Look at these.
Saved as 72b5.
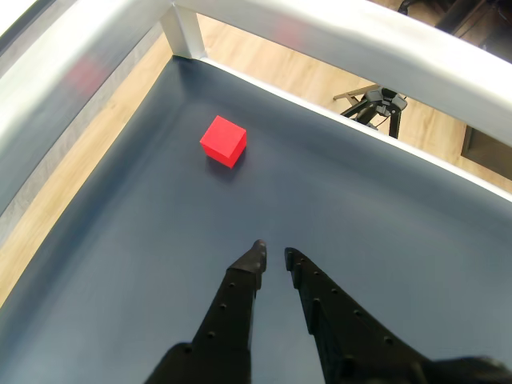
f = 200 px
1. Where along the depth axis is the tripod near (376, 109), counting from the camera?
I'd estimate 46.3 cm.
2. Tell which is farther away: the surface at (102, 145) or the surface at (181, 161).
The surface at (102, 145) lies farther out.
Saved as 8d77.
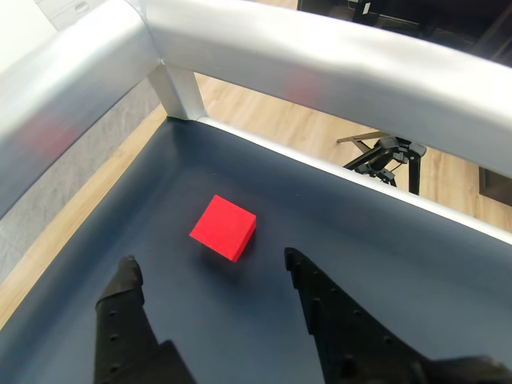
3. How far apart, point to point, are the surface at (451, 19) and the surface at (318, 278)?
Somewhere around 224.8 cm.
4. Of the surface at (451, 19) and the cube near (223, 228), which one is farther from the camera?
That's the surface at (451, 19).
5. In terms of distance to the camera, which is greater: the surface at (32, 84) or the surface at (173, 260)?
The surface at (173, 260) is more distant.
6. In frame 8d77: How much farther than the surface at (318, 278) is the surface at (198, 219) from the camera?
Close to 5.8 cm.
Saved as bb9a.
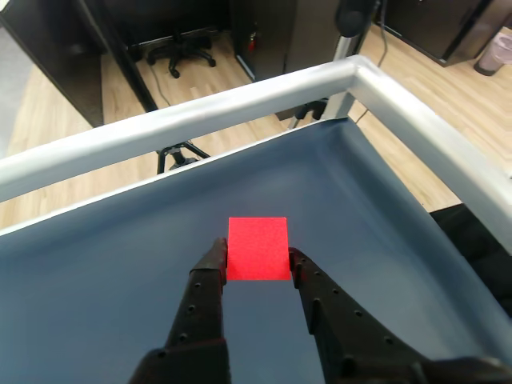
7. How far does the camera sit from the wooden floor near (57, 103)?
Maybe 141.4 cm.
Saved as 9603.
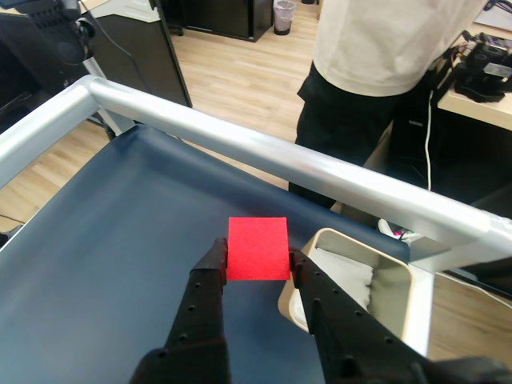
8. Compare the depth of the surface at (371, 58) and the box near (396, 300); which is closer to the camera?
I'd say the box near (396, 300).
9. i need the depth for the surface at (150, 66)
Roughly 112.4 cm.
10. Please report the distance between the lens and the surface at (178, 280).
Around 22.1 cm.
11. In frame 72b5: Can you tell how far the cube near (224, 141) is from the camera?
Around 17.5 cm.
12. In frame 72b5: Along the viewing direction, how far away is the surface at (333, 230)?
Looks like 18.3 cm.
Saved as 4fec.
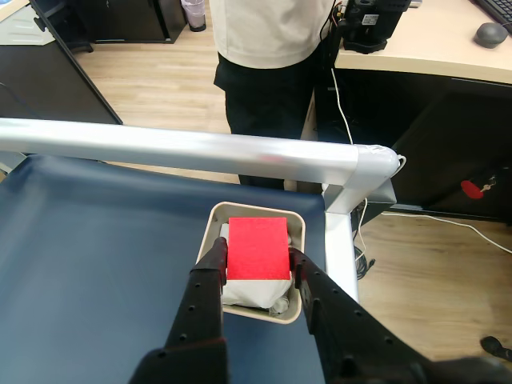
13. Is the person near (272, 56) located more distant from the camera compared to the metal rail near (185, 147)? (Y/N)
Y
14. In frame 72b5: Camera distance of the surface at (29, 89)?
Roughly 11.1 cm from the viewpoint.
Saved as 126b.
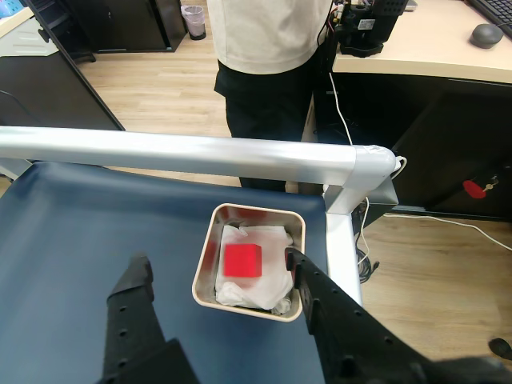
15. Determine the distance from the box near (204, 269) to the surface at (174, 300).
Just about 8.3 cm.
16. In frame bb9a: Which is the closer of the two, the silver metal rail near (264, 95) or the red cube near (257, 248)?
Closer: the red cube
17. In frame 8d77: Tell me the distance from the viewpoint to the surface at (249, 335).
The camera is 12.2 cm from the surface at (249, 335).
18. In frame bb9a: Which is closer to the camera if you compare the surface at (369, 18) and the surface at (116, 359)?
The nearer one is the surface at (116, 359).
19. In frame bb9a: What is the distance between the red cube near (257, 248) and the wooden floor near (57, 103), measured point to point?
My estimate is 203.2 cm.
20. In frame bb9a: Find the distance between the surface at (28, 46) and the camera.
84.6 cm.
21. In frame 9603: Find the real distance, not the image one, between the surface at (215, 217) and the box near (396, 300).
Around 19.6 cm.
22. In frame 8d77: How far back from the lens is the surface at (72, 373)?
Looks like 11.6 cm.
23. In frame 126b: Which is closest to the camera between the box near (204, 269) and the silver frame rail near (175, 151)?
Going with the box.
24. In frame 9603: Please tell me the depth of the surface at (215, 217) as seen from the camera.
The surface at (215, 217) sits about 25.5 cm away.
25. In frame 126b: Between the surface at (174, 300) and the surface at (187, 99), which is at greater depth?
It would be the surface at (187, 99).
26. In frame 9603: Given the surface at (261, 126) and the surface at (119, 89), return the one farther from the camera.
My answer is the surface at (261, 126).
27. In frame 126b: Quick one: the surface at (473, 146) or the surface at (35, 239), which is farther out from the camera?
My answer is the surface at (473, 146).
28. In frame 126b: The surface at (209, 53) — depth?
That's 198.6 cm.
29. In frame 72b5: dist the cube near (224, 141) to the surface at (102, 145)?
My estimate is 113.5 cm.
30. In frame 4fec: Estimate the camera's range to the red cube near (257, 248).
About 12.4 cm.
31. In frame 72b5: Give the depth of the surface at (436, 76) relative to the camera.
It's roughly 12.2 cm from the lens.
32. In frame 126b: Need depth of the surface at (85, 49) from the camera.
It's roughly 213.5 cm from the lens.
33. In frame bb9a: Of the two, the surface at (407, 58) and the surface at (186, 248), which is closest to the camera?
The surface at (186, 248) is closer.
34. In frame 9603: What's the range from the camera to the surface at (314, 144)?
Roughly 59.1 cm from the viewpoint.
